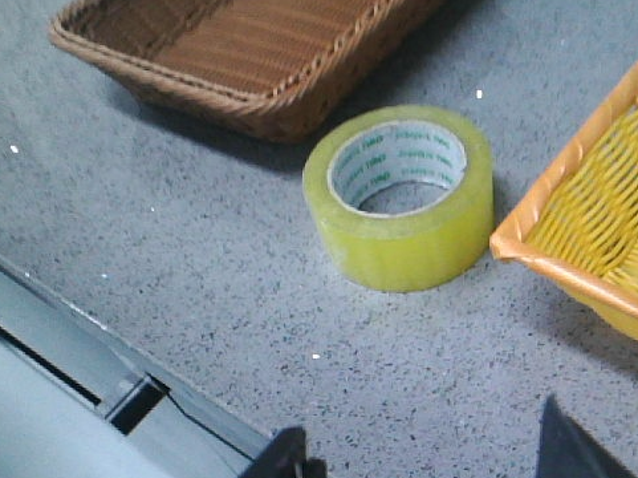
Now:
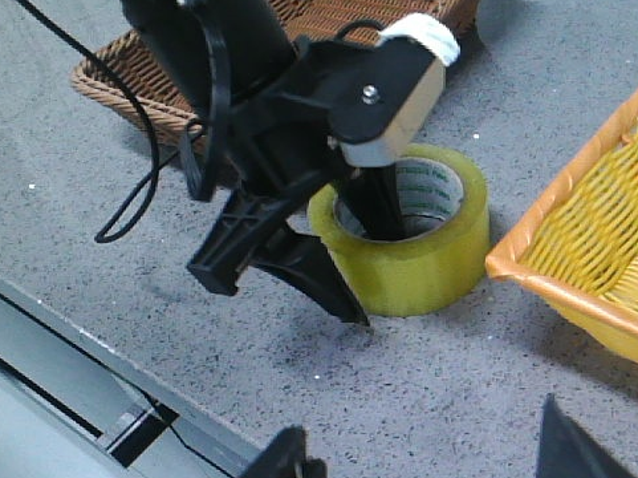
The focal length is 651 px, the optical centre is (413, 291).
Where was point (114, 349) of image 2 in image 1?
[106, 326]
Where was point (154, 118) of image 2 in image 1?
[139, 77]
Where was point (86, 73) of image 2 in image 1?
[64, 26]
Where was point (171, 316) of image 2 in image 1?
[164, 291]
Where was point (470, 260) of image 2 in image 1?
[473, 234]
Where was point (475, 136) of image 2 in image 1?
[478, 93]
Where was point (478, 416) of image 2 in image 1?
[481, 398]
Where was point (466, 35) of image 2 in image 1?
out of view
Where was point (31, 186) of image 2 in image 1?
[13, 149]
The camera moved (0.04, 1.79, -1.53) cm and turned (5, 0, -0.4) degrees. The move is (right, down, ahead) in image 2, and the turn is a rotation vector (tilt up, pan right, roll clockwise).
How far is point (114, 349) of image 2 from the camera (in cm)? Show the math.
Same point in image 1: (106, 326)
Lens distortion: small
Without the rotation = (106, 326) rotated by (-5, 0, 0.4) degrees = (103, 381)
Shift in y = 381 - 349 = 32 px
Pixels from centre = 381 - 291 = 90 px
Depth = (focal length · move down - pixels from centre · move ahead) / shift = (651 · 1.79 - 90 · (-1.53)) / 32 = (1165.29 - (-137.7)) / 32 = 1302.99 / 32 = 40.7 cm
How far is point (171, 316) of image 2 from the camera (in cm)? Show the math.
Same point in image 1: (164, 291)
Lens distortion: small
Without the rotation = (164, 291) rotated by (-5, 0, 0.4) degrees = (163, 346)
Shift in y = 346 - 316 = 30 px
Pixels from centre = 346 - 291 = 55 px
Depth = (focal length · move down - pixels from centre · move ahead) / shift = (651 · 1.79 - 55 · (-1.53)) / 30 = (1165.29 - (-84.15)) / 30 = 1249.44 / 30 = 41.6 cm
